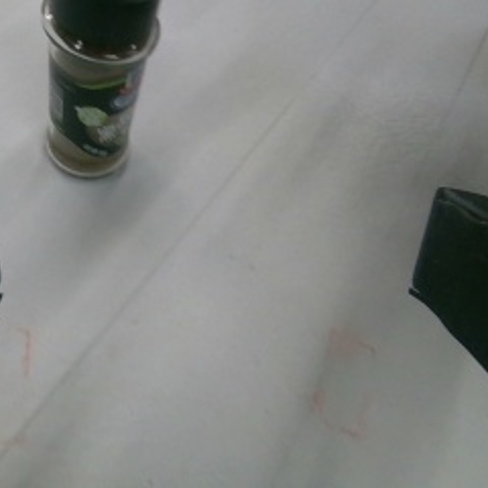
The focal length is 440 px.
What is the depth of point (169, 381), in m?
0.18
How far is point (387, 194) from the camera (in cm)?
26.4
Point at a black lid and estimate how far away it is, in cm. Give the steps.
Position in the image: (110, 25)
Opposite edges: (55, 25), (151, 25)
Size in the image = 151 - 55 = 96 px
Physical size: about 3.2 cm
Distance = focal length * physical size / size in the image = 440 * 3.2 / 96 = 14.7 cm
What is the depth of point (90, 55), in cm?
15.2
